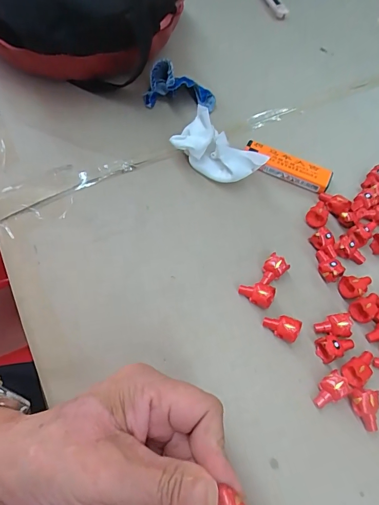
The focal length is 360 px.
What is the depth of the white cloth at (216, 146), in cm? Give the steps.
Edge pixels: (185, 127), (247, 176)
Real size ≈ 6.8 cm
Size in the image = √((247 - 185)² + (176 - 127)²) = 79 px
Distance from the camera = focal length · real size / size in the image = 360 · 6.8 / 79 = 31.0 cm
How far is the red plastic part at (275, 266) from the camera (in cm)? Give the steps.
Edge pixels: (260, 281), (284, 257)
Real size ≈ 2.5 cm
Size in the image = √((284 - 260)² + (281 - 257)²) = 34 px
Distance from the camera = focal length · real size / size in the image = 360 · 2.5 / 34 = 26.5 cm
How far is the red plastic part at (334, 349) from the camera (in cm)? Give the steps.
Edge pixels: (314, 345), (354, 345)
Real size ≈ 2.7 cm
Size in the image = 354 - 314 = 40 px
Distance from the camera = focal length · real size / size in the image = 360 · 2.7 / 40 = 24.3 cm
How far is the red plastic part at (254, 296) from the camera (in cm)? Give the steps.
Edge pixels: (238, 292), (275, 292)
Real size ≈ 2.8 cm
Size in the image = 275 - 238 = 37 px
Distance from the camera = focal length · real size / size in the image = 360 · 2.8 / 37 = 27.2 cm
